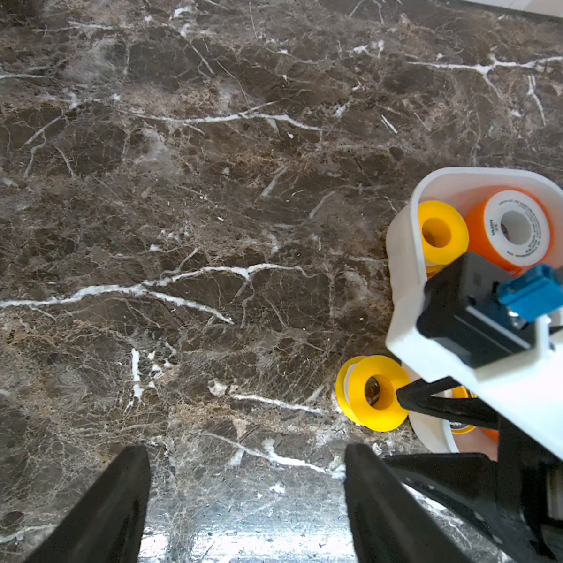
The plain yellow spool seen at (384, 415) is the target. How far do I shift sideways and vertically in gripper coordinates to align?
11.7 cm right / 12.6 cm down

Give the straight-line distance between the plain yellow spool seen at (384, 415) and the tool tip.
approximately 21.3 cm

